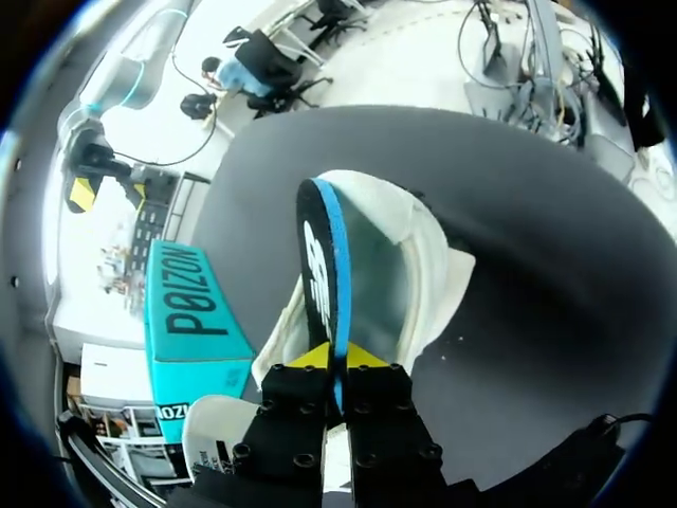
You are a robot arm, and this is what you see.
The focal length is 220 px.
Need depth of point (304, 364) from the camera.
3.6 in
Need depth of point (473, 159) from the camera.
6.2 in
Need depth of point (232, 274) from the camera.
15.3 in
